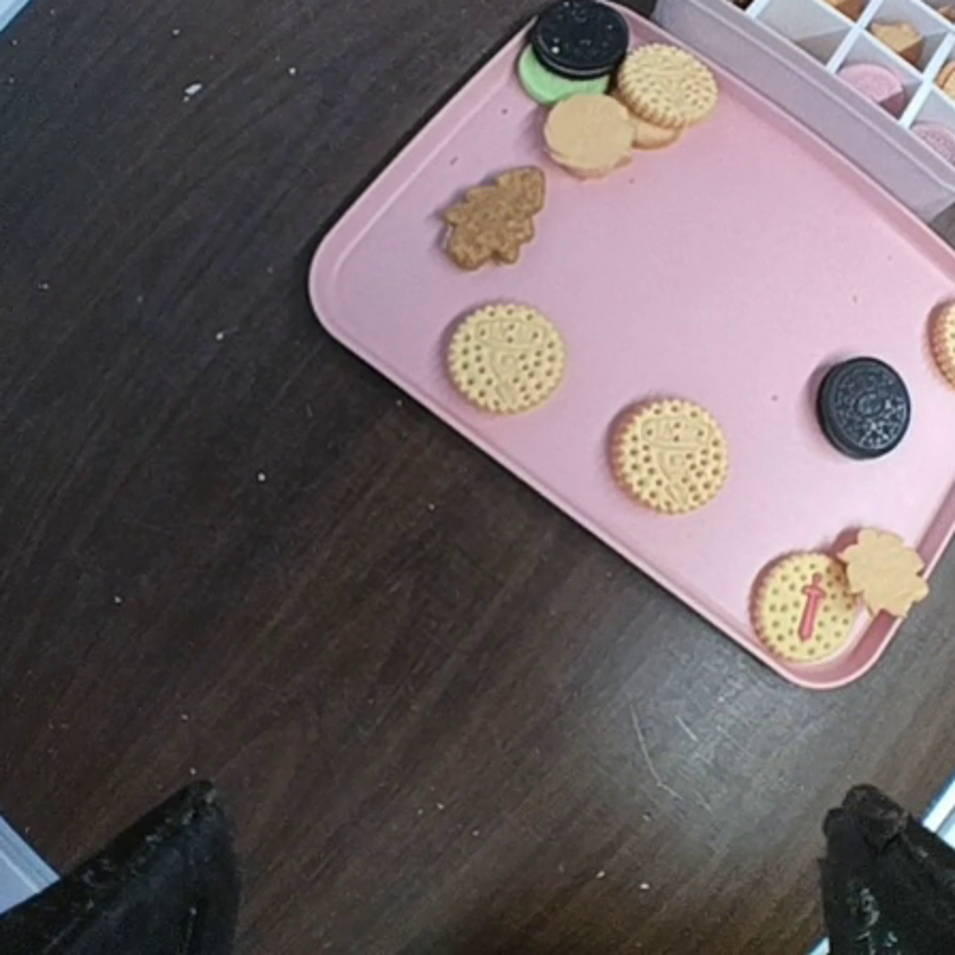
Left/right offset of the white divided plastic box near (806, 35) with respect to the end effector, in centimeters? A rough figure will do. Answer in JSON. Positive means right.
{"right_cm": 13}
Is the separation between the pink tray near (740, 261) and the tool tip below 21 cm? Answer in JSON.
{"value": false}
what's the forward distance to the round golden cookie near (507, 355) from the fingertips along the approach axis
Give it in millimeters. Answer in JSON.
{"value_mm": 224}
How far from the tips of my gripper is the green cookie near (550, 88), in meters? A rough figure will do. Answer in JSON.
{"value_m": 0.31}
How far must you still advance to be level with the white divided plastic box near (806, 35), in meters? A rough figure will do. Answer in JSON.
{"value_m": 0.29}
